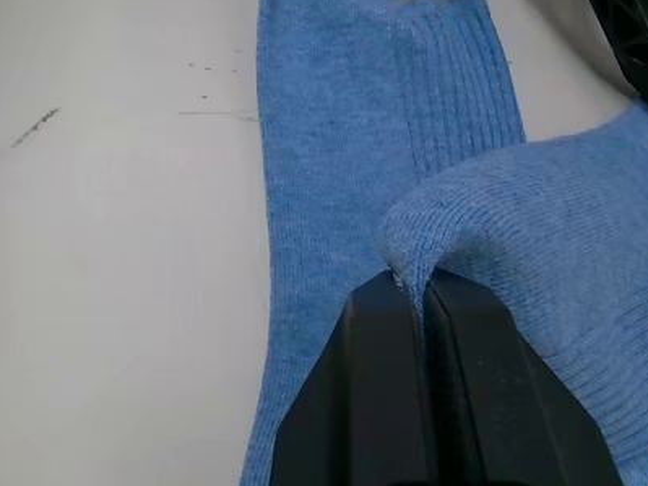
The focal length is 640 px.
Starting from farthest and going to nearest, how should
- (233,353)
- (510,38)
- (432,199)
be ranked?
1. (510,38)
2. (233,353)
3. (432,199)

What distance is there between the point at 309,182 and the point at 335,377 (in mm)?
84

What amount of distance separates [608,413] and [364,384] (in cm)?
8.3

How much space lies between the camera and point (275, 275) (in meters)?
0.14

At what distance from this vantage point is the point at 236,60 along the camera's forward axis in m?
0.18

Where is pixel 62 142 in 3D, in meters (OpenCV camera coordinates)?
(-0.066, -0.025, 0.163)

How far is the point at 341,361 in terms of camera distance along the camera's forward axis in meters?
0.07

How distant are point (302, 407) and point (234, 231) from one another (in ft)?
0.29

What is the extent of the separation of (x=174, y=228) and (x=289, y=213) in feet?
0.10

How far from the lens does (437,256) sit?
93mm

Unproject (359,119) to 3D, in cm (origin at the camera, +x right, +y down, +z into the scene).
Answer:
(0.9, -3.1, 16.2)

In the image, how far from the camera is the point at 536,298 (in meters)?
0.12

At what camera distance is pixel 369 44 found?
17.3 cm

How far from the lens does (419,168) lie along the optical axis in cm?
15.6

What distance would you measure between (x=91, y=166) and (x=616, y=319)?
12.9 centimetres

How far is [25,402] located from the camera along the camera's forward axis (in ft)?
0.44

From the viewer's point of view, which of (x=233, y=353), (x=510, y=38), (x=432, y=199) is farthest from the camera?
(x=510, y=38)

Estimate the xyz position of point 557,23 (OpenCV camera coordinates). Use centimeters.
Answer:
(8.1, -7.6, 21.4)

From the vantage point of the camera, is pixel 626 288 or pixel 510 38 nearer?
pixel 626 288

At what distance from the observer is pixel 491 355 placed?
70 mm

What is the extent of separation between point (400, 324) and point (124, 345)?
86 mm

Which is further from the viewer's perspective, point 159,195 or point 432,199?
point 159,195
